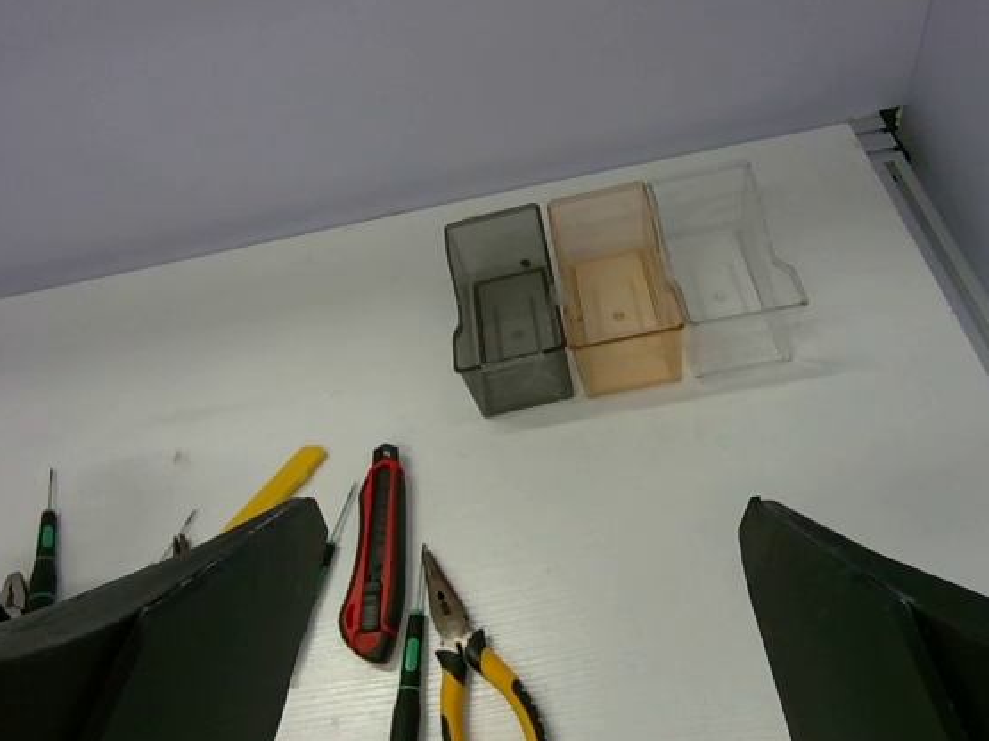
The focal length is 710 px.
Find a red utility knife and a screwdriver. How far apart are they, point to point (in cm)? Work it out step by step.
Red utility knife: pixel (376, 595), depth ≈ 45.0 cm
Screwdriver: pixel (43, 578), depth ≈ 52.0 cm
Difference in the image plane ≈ 26.6 cm
Depth difference = 52.0 − 45.0 = 7.0 cm
Total distance = √(difference in the image plane² + depth difference²) = √(26.6² + 7.0²) = 27.5 cm
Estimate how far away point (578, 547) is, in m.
0.461
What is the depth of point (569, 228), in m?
0.570
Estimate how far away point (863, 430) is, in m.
0.466
